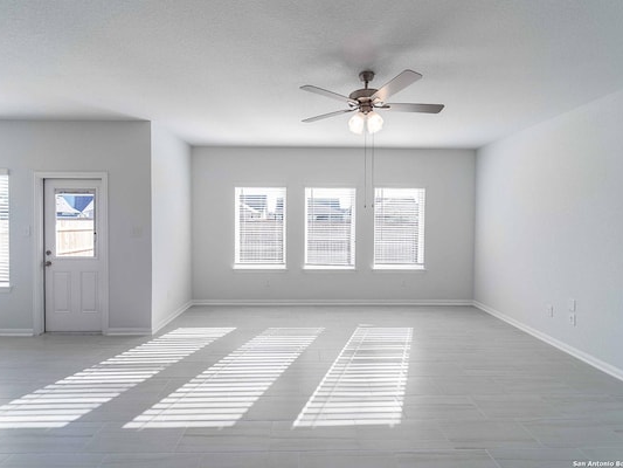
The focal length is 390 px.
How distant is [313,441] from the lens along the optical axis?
247cm

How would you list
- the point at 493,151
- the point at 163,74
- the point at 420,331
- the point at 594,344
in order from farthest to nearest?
the point at 493,151 > the point at 420,331 > the point at 594,344 > the point at 163,74

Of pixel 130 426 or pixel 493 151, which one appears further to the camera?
pixel 493 151

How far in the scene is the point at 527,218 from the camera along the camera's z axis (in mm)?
5006

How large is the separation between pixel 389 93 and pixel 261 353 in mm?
2783

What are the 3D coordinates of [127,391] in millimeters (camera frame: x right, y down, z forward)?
(-1481, 1269, 3141)

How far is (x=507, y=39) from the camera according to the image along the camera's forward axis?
2521mm

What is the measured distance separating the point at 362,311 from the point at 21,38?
198 inches

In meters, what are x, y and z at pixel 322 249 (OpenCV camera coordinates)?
(0.17, 0.26, 6.49)

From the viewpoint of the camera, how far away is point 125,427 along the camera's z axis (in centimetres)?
260

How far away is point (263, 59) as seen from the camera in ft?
9.28

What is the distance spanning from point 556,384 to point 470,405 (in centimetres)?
98

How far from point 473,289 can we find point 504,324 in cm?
123

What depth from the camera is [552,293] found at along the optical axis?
450cm

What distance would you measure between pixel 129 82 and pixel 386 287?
4705 mm

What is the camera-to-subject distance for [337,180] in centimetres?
638

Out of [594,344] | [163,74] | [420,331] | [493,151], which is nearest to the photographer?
[163,74]

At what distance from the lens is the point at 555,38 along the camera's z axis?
2.49 metres

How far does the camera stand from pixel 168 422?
2673 millimetres

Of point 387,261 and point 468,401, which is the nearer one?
point 468,401

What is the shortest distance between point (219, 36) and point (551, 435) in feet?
11.0

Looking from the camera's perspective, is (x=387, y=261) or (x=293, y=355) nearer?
(x=293, y=355)

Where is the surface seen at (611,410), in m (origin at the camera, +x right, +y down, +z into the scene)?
(2.21, 1.29, 2.90)
